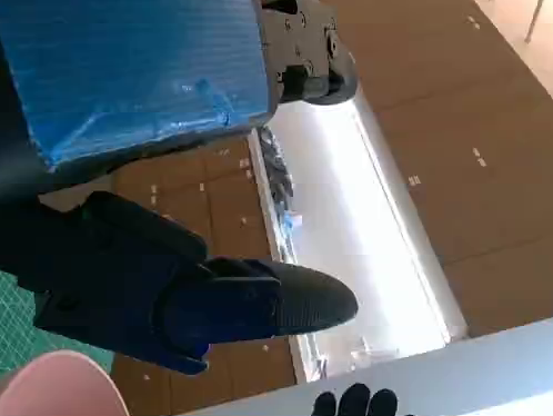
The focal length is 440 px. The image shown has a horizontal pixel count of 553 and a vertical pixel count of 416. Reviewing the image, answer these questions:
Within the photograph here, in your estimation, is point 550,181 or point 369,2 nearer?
point 550,181

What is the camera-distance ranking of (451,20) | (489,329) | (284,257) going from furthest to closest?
(451,20)
(284,257)
(489,329)

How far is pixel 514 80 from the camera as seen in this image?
2.325 meters

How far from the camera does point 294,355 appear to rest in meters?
1.735

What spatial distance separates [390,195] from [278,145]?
0.938 metres

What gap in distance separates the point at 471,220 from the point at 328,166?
0.962 meters

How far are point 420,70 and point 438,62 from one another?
117mm

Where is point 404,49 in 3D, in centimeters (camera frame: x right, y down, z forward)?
(77.8, -95.9, 265.1)

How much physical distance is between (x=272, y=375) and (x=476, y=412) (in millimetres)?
983

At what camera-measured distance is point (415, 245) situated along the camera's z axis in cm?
196.8

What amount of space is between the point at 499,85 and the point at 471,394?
1954 millimetres

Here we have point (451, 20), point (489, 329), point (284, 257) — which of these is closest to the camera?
point (489, 329)

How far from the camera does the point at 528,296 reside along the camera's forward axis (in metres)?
1.691

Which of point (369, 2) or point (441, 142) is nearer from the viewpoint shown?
point (441, 142)

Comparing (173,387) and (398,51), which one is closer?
(173,387)

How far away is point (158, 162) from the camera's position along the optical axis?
2.467 m

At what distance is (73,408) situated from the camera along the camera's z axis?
14.06 inches

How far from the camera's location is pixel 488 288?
5.724 feet

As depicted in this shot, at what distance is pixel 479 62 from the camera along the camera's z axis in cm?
245.5

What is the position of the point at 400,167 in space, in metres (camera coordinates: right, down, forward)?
(0.620, -0.202, 2.181)

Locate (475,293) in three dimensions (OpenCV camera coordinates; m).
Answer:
(0.814, 0.347, 1.749)

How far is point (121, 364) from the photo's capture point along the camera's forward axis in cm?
182.7

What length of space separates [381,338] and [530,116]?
52.73 inches
